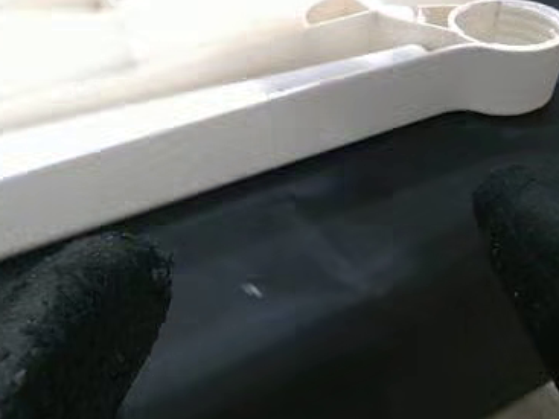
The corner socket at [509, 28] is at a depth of 27.9 centimetres.
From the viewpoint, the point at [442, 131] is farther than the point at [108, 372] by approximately 17.9 centimetres.
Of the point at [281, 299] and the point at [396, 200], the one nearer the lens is the point at [281, 299].
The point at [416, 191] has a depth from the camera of 23.3 centimetres.
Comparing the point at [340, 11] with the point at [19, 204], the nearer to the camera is the point at [19, 204].
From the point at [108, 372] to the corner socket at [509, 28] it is 25.8 centimetres.
